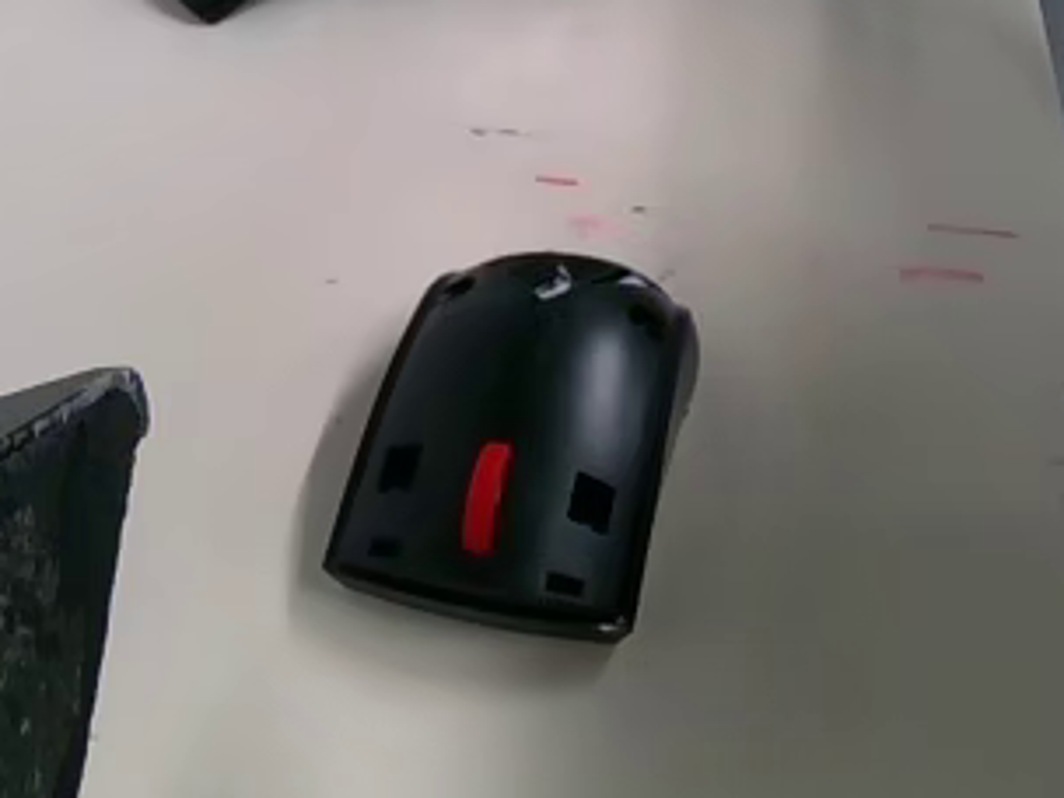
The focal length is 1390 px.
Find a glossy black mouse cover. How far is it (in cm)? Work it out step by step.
Position in the image: (498, 505)
Edges: (379, 401), (664, 472)
Apparent size = √((664 − 379)² + (472 − 401)²) = 294 px
Actual size ≈ 5.5 cm
Depth = focal length × actual size / apparent size = 1390 × 5.5 / 294 = 26.0 cm
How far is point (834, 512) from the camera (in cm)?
27.0
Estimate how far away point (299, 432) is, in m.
0.30
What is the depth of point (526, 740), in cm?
23.2
